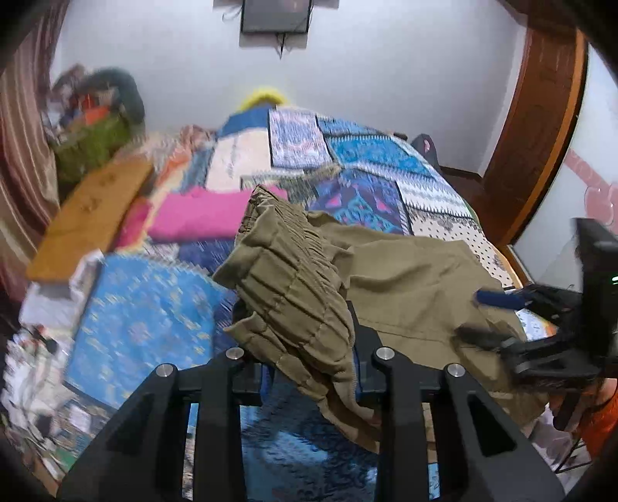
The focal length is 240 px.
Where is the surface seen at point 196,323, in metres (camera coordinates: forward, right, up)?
(0.254, -0.138, -0.090)

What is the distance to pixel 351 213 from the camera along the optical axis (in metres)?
0.393

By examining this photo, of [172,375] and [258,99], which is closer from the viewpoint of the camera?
[172,375]

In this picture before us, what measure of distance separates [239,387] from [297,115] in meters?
0.838

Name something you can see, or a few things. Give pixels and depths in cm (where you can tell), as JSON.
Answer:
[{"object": "elastic waistband", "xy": [285, 278], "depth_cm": 8.1}, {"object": "folded pink garment", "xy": [200, 213], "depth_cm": 38.4}, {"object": "wooden board", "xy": [92, 216]}, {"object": "patchwork bedspread", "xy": [370, 154], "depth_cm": 58.6}]

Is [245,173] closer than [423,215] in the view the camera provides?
No

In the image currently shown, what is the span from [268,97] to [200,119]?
18.96 inches

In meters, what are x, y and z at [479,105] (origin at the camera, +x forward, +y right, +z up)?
(1.400, 1.483, 1.257)

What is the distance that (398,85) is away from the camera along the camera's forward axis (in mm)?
1311

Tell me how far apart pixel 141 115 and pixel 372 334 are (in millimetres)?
1823

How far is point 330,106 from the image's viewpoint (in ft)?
4.603

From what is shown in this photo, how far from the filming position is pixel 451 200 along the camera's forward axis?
0.505 metres

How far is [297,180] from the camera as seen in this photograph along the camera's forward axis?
0.546m

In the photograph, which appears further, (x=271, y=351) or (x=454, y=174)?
(x=454, y=174)

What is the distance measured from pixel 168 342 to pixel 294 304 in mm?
224

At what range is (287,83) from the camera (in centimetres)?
124.7

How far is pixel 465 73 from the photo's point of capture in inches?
46.75

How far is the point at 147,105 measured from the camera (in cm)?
111.0
